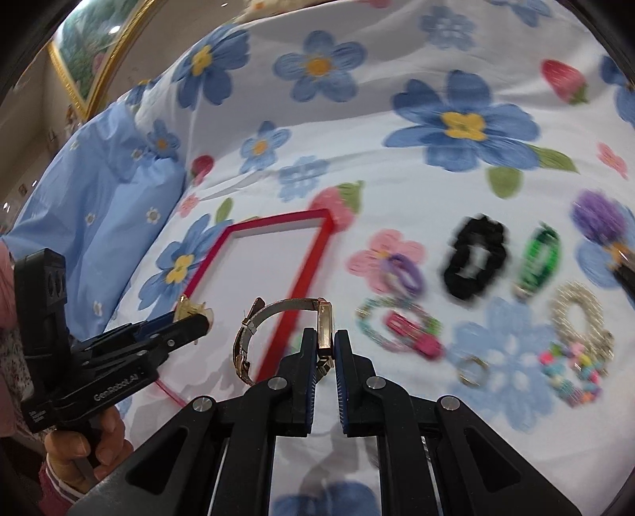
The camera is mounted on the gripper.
Which is the far one, the wristwatch at (324, 328) or the black scrunchie at (474, 258)?
It would be the black scrunchie.
Of the surface at (314, 476) and the surface at (218, 379), which one is farther from the camera?
The surface at (218, 379) is further away.
Tell me the distance from the viewpoint to the surface at (240, 144). In millimetres, please.
Estimated at 528 millimeters.
Find the depth of the surface at (255, 335). In millimetres, please.
260 millimeters, roughly.
how far away is the surface at (231, 392) from the camera in this shot
In millimetres, please.
The surface at (231, 392) sits about 224 millimeters away.
Please report the distance between the lens and the surface at (389, 262). In millimetres, please.
That's 228 millimeters.
